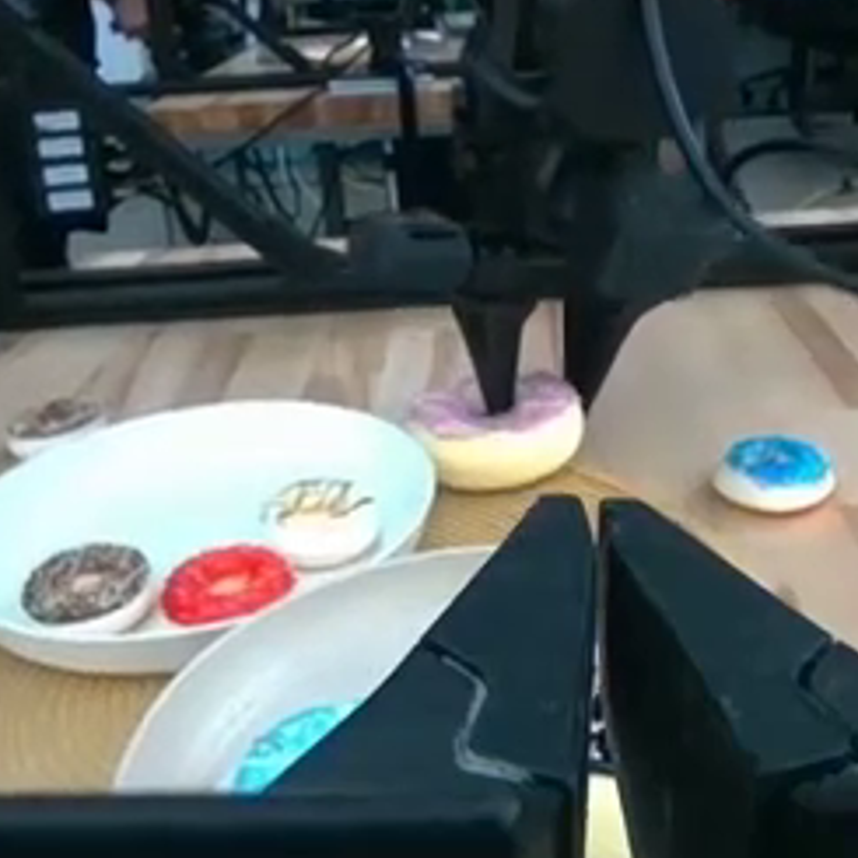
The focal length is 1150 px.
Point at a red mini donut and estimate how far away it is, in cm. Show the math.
Location: (232, 583)
Edge pixels: (162, 596), (292, 570)
Size in pixels = √((292 - 162)² + (596 - 570)²) = 133 px
Real size ≈ 4.6 cm
Distance = focal length · real size / size in pixels = 1150 · 4.6 / 133 = 39.8 cm
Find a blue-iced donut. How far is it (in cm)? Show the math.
Location: (775, 474)
Edge pixels: (716, 474), (831, 474)
Size in pixels = 831 - 716 = 115 px
Real size ≈ 4.7 cm
Distance = focal length · real size / size in pixels = 1150 · 4.7 / 115 = 47.0 cm
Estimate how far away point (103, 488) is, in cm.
48.9
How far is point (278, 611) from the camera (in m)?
0.37
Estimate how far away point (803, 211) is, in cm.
83.6
